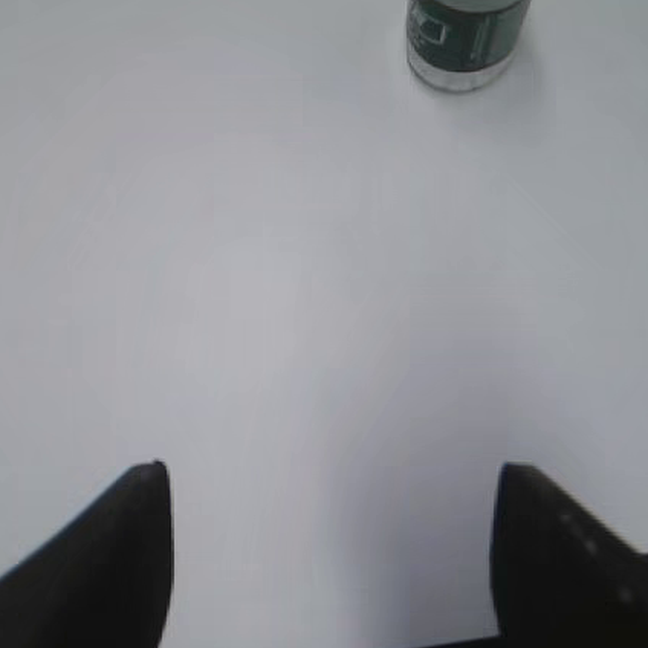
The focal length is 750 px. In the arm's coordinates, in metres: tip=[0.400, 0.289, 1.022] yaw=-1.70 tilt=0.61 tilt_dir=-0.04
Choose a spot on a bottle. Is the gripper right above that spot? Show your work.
Bottle: at (462, 19)
Going straight down, the gripper lands at: (351, 515)
Gap right in the picture ≈ 0.053 m
Gap up in the picture ≈ 0.219 m
Picture right, in the arm's axes = (cos(yaw), sin(yaw)) = (cos(-1.70), sin(-1.70)) = (-0.129, -0.992)
Picture up, in the arm's axes = (-sin(yaw), cos(yaw)) = (0.992, -0.129)
Move = gap right × picture right + gap up × picture up = 0.053 × (-0.129, -0.992) + 0.219 × (0.992, -0.129) = (0.210, -0.081) m
Target = tip + move = (0.400, 0.289) + (0.210, -0.081) = (0.610, 0.208) m
Distance to move = √(0.210² + (-0.081)²) = 0.225 m
Lined up (within 0.02 m)? 0.225 ≥ 0.02, so no
